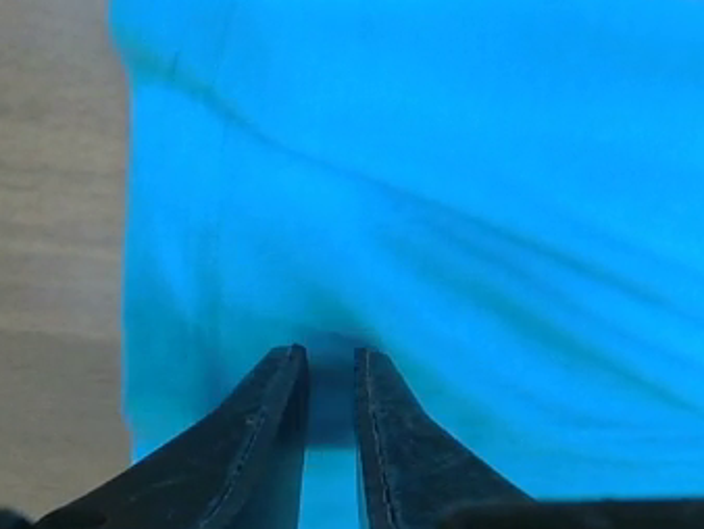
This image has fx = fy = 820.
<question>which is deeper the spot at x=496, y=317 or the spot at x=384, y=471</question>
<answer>The spot at x=496, y=317.</answer>
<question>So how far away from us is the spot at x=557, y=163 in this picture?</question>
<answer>14.8 cm.</answer>
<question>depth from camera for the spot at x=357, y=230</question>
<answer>15.2 cm.</answer>
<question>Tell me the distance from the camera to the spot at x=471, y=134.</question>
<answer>14.7 cm.</answer>
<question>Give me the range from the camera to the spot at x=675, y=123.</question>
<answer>14.6 cm.</answer>
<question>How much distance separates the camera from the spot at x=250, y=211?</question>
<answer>15.2 cm.</answer>
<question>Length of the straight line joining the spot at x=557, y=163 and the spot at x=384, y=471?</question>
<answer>8.0 cm.</answer>
